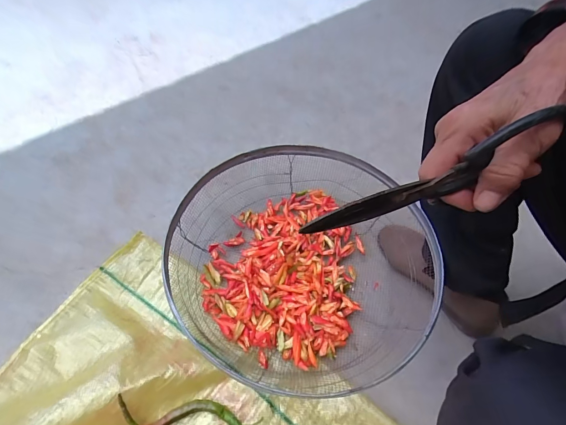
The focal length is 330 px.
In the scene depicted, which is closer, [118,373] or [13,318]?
[118,373]

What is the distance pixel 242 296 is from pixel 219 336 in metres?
0.07

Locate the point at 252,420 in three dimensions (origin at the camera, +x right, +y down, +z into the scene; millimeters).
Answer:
(-46, 312, 494)

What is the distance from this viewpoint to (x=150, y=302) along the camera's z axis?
577mm

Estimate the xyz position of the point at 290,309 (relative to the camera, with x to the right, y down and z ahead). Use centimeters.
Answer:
(1.1, 16.7, 56.7)

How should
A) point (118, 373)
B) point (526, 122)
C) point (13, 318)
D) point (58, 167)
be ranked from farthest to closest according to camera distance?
point (58, 167) > point (13, 318) > point (118, 373) > point (526, 122)

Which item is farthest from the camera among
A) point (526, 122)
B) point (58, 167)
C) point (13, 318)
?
point (58, 167)

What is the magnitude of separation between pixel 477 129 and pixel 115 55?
3.711 feet

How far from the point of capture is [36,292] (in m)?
0.57

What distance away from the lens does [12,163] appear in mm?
722

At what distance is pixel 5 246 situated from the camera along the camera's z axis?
61.7cm

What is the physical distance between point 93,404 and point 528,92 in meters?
0.59

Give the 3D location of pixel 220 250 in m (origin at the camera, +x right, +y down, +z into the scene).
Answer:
(-0.124, 0.074, 0.638)

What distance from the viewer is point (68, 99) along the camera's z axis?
0.87 m

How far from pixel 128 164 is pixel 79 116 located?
26.3cm

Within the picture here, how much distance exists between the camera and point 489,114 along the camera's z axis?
230 mm

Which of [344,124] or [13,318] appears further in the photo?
[344,124]

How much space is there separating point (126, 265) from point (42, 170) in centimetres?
34.0

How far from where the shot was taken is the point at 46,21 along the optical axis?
1.04 m

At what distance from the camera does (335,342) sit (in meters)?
0.55

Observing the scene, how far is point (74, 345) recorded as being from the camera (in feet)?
1.66

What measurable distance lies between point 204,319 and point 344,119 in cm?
59.9
